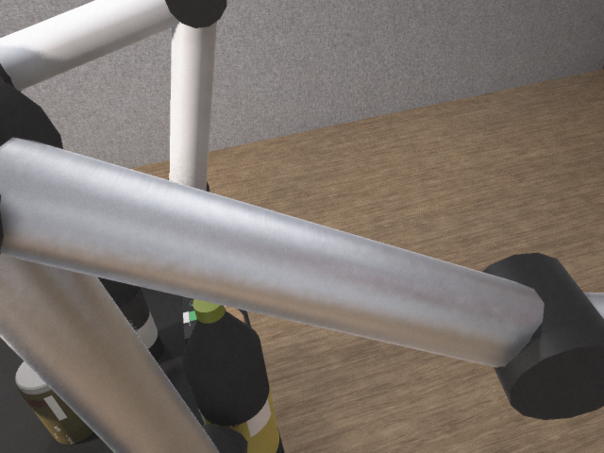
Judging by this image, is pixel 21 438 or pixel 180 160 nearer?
pixel 21 438

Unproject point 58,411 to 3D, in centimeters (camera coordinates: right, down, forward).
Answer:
(-33.8, 25.6, 61.3)

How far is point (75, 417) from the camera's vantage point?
63.5 centimetres

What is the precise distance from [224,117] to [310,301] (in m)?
2.75

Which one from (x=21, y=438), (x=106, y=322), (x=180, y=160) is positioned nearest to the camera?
(x=106, y=322)

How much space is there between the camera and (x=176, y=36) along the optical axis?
2.489ft

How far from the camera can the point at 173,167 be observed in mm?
895

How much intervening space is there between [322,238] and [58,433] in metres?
0.60

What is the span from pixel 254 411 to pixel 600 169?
8.482 feet

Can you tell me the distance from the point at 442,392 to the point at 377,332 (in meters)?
1.28

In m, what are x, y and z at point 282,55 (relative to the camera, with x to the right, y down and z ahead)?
(-0.121, -1.068, 2.759)

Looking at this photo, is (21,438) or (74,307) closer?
(74,307)

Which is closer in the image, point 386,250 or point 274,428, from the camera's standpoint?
point 386,250

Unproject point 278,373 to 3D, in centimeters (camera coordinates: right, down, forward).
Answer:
(-7.9, 50.1, 151.2)

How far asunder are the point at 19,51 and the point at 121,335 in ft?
1.93

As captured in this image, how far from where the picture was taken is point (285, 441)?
4.327ft

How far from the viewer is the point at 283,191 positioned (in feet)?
8.11

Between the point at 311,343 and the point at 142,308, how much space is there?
979 mm

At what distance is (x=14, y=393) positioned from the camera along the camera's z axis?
74.6 centimetres

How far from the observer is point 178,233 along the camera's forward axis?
0.24m

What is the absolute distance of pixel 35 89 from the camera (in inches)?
95.82

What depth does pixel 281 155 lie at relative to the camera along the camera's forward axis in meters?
2.83

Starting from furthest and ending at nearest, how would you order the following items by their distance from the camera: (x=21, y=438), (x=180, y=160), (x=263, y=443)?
(x=180, y=160) > (x=21, y=438) > (x=263, y=443)
